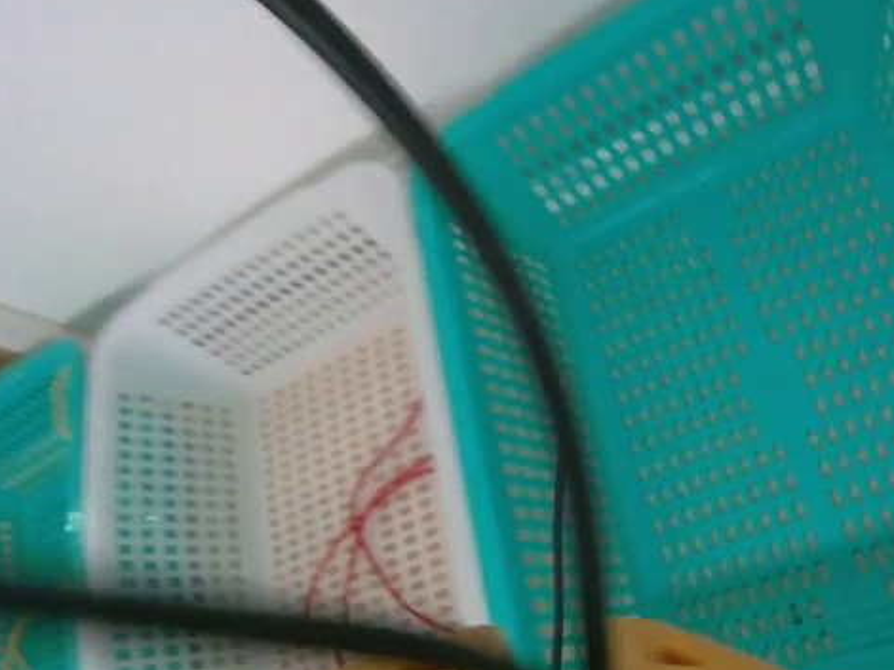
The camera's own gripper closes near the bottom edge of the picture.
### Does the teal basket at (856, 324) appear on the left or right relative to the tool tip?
Compared with the jaws, the teal basket at (856, 324) is off to the right.

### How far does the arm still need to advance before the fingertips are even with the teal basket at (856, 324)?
The forward distance from the fingertips along the gripper's axis to the teal basket at (856, 324) is 28.2 cm.

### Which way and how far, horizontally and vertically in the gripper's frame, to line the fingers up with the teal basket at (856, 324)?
The alignment correction needed for the teal basket at (856, 324) in the gripper frame is 14.8 cm right and 6.9 cm down.

